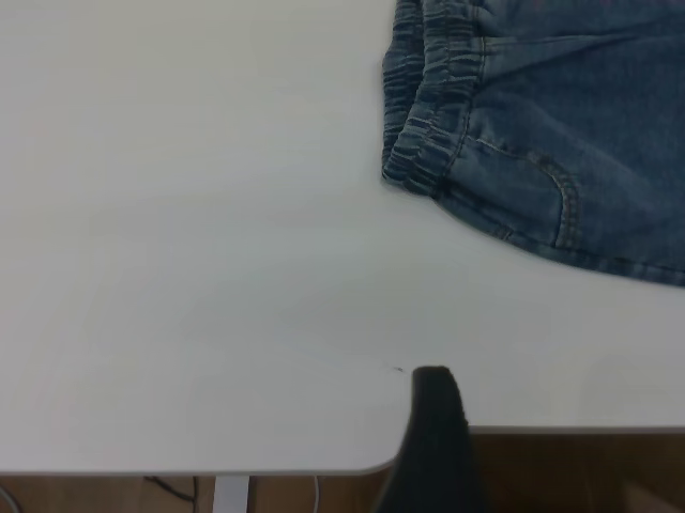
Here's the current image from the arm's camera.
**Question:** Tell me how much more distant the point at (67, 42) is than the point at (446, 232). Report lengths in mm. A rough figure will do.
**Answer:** 111 millimeters

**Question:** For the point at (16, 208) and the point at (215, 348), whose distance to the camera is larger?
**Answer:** the point at (16, 208)

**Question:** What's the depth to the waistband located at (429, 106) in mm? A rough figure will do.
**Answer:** 475 millimeters

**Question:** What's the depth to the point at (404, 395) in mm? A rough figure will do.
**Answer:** 403 millimeters

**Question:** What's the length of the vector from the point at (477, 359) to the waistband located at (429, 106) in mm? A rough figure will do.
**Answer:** 187 millimeters

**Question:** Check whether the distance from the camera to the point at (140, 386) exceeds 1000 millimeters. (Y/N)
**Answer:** N

